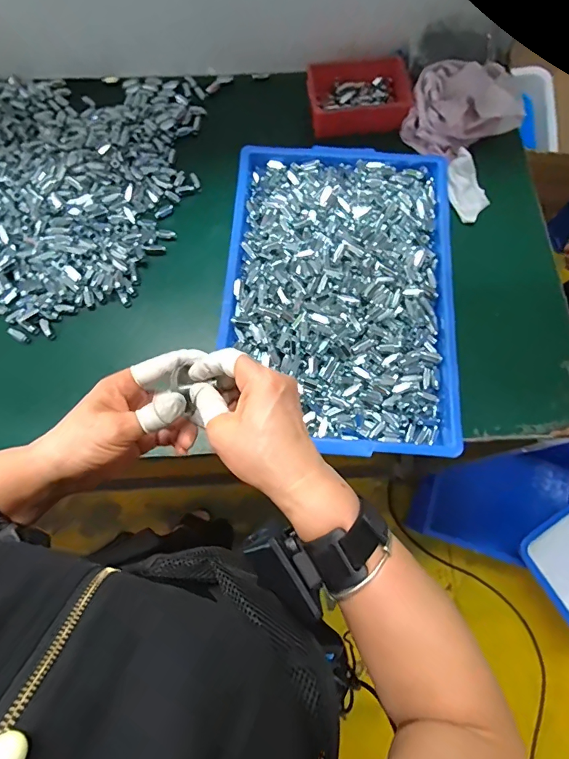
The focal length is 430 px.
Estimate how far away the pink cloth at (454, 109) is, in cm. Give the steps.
Edge pixels: (402, 121), (522, 120)
Actual size ≈ 17.5 cm
Size in pixels = √((522 - 402)² + (121 - 120)²) = 120 px
Depth = focal length × actual size / size in pixels = 430 × 17.5 / 120 = 62.7 cm
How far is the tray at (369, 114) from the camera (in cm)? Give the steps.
Edge pixels: (307, 96), (412, 96)
Actual size ≈ 16.2 cm
Size in pixels = 412 - 307 = 105 px
Depth = focal length × actual size / size in pixels = 430 × 16.2 / 105 = 66.3 cm
